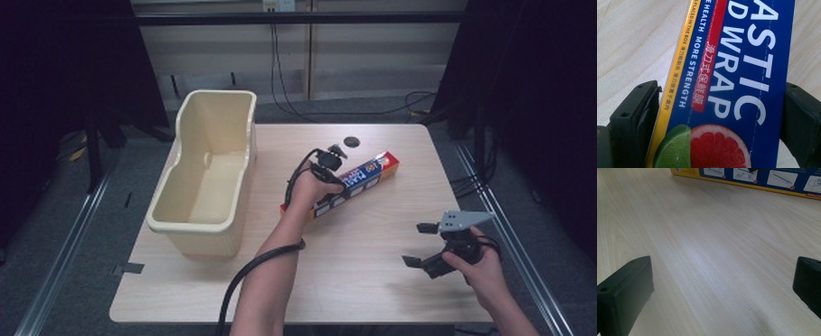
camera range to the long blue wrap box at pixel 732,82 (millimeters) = 83
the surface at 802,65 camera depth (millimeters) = 156
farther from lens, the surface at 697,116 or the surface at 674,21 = surface at 674,21
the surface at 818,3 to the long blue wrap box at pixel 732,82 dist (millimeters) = 141
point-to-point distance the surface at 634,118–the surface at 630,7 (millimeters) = 101
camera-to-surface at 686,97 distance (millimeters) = 78
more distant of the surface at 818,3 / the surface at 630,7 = surface at 818,3
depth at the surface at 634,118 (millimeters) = 65
